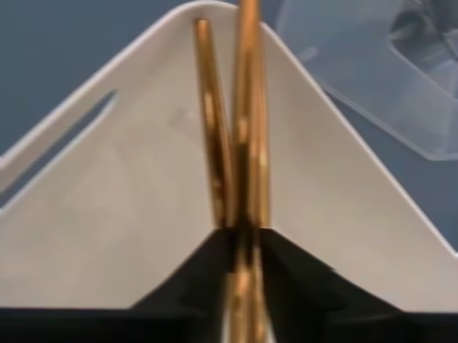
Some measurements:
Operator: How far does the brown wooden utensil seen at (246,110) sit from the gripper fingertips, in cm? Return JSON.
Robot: {"value_cm": 4.3}
